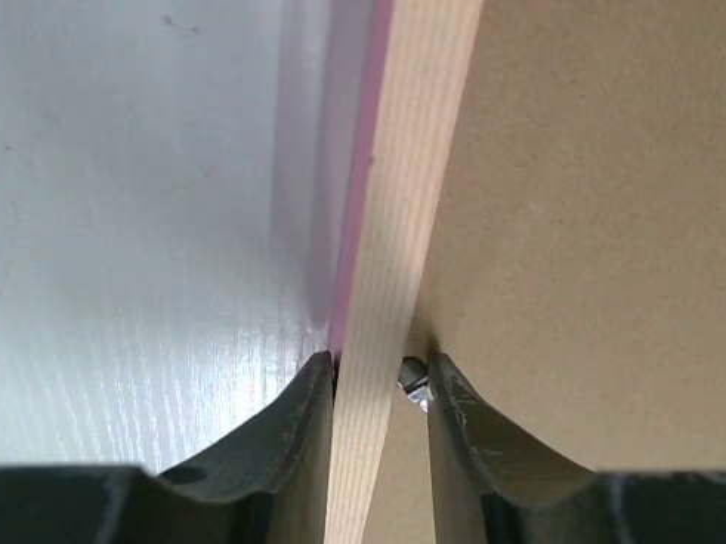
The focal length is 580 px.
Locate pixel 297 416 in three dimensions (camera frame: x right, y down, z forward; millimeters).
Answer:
(-11, 25, 97)

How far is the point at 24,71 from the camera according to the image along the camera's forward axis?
11.0cm

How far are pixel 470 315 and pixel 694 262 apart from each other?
6.6 centimetres

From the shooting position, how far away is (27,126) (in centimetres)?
11.5

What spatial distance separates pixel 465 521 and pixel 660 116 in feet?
0.35

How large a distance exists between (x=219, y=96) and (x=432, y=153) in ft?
0.15

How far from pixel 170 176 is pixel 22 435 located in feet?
0.30

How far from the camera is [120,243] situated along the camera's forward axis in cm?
13.1

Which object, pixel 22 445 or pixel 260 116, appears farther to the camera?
pixel 22 445

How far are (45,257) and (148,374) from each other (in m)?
0.04

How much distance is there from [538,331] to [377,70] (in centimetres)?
8.8

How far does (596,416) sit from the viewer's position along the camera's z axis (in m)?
0.18

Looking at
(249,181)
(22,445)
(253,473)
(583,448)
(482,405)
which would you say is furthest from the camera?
(583,448)

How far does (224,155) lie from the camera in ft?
0.40

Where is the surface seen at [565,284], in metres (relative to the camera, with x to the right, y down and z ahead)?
(0.056, 0.003, 0.152)

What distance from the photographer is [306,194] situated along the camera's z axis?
0.13 meters

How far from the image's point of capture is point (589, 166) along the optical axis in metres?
0.13

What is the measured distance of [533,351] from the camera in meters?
0.16

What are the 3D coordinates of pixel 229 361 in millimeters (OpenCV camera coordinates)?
(-36, 24, 153)

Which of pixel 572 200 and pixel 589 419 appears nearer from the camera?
pixel 572 200

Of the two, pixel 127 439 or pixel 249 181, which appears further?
pixel 127 439

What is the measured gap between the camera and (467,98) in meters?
0.12

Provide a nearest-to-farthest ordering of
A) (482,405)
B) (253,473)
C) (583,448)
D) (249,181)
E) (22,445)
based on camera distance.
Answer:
(253,473) < (482,405) < (249,181) < (22,445) < (583,448)
